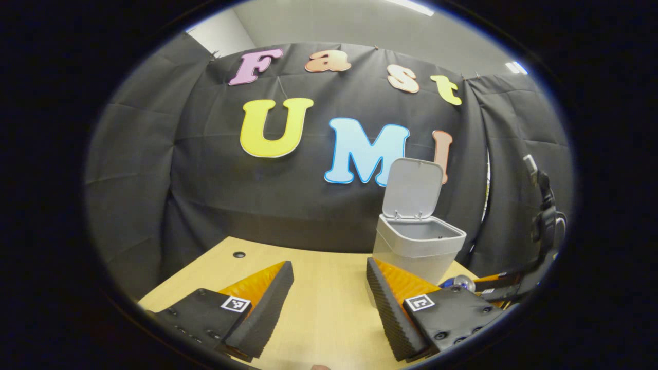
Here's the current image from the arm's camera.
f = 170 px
Looking through the camera, the point at (450, 272) is about 19.2 in away.
Of the point at (350, 234) and the point at (393, 250), the one in front from the camera's view is the point at (393, 250).
When the point at (338, 304) and the point at (326, 273) are compared by distance to the camera, the closer is the point at (338, 304).
The z-distance from the camera to the point at (305, 140) is 26.4 in.
From the lens, the point at (433, 112) is about 26.4 in away.
